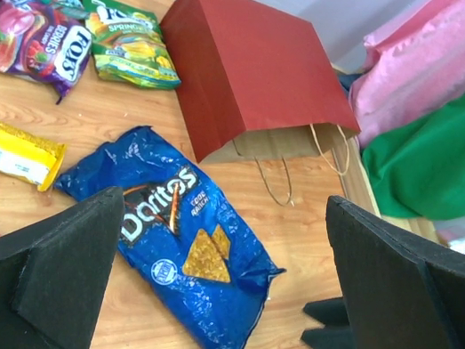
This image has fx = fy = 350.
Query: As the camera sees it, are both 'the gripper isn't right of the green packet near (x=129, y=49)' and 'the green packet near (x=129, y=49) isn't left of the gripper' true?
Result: no
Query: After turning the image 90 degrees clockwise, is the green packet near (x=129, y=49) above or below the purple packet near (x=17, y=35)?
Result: below
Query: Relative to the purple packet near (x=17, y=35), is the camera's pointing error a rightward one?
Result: yes
